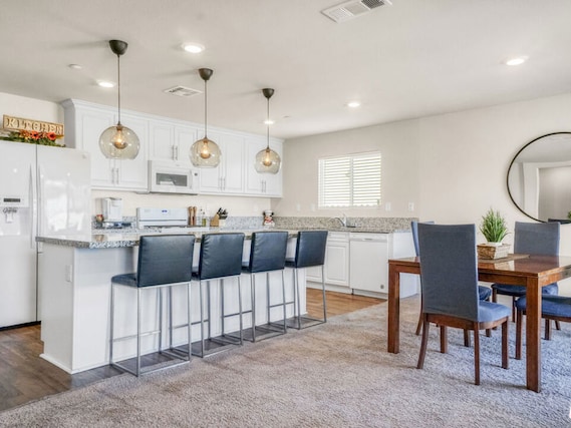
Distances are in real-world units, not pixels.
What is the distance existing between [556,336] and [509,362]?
93cm

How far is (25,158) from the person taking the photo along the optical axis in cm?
406

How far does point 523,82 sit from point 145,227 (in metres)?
4.55

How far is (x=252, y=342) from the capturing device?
3.43 m

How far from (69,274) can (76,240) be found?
9.5 inches

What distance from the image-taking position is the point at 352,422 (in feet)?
6.94

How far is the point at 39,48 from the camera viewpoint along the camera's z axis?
10.9ft

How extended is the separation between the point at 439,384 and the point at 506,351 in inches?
22.7

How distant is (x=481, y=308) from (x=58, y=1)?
3.16 m

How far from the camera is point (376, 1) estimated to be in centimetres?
252

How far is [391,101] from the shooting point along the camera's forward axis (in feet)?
15.4

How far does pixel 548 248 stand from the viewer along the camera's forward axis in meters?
3.74

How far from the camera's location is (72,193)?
4360 millimetres

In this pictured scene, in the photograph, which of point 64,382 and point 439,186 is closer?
point 64,382

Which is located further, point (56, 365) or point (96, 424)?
point (56, 365)

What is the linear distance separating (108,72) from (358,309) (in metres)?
3.41

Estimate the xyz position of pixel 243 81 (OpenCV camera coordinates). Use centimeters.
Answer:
(-40, -125, 406)

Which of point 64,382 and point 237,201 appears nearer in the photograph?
point 64,382

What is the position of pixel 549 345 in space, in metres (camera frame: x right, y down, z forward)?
(2.05, 1.02, 3.28)

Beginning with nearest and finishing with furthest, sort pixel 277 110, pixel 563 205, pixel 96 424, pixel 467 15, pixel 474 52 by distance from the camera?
pixel 96 424 < pixel 467 15 < pixel 474 52 < pixel 563 205 < pixel 277 110

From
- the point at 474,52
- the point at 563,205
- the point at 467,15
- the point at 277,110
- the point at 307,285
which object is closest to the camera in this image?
the point at 467,15

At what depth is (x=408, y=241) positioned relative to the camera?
18.2 feet

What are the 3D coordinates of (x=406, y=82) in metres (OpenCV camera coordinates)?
(1.15, -1.24, 4.03)
